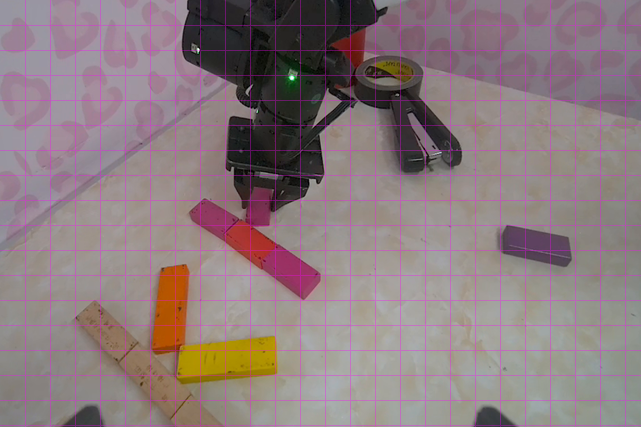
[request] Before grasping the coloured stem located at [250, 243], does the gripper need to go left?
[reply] Yes.
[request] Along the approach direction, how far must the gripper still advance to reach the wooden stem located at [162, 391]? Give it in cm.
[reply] 16.6
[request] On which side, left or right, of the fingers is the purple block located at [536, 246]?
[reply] right
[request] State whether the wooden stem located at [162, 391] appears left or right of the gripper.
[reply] left
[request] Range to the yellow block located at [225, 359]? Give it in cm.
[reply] 34.4
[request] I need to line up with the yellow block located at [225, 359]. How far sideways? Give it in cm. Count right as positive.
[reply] -5.6
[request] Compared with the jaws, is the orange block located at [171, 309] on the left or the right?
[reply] left
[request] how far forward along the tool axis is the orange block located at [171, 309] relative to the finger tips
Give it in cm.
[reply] 23.8
